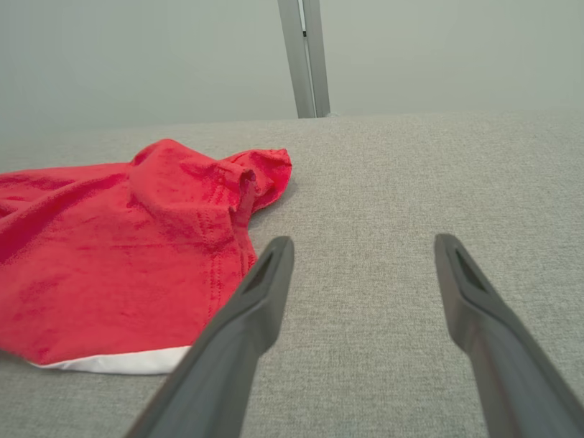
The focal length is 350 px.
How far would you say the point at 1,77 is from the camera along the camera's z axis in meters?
0.764

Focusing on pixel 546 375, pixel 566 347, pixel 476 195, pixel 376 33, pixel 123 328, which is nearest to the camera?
pixel 546 375

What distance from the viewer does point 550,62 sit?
55.9 centimetres

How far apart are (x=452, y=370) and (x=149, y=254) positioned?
0.577 feet

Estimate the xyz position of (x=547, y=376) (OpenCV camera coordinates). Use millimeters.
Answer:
(47, 29, 58)

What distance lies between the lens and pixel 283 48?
641 millimetres

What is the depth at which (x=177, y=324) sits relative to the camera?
7.73 inches

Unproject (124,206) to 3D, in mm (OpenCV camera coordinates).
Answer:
(-99, -8, 228)

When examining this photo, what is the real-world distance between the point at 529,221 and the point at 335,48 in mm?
512

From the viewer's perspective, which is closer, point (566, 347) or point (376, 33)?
point (566, 347)

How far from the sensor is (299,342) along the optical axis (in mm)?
188

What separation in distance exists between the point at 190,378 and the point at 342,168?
0.849ft

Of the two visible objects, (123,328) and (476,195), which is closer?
(123,328)

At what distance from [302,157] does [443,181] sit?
13.0 centimetres

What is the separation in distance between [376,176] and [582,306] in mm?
173

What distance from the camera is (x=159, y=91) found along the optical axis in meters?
0.730

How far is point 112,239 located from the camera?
8.77 inches

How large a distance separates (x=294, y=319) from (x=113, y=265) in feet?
0.354

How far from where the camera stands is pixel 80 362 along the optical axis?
0.645 ft

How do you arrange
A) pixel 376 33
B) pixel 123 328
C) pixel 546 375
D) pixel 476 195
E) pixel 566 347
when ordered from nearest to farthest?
pixel 546 375 < pixel 566 347 < pixel 123 328 < pixel 476 195 < pixel 376 33

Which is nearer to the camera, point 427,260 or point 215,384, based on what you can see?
point 215,384

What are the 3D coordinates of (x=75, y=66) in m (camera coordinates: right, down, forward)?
(-0.408, -0.290, 0.725)

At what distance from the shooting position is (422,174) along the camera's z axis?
286mm
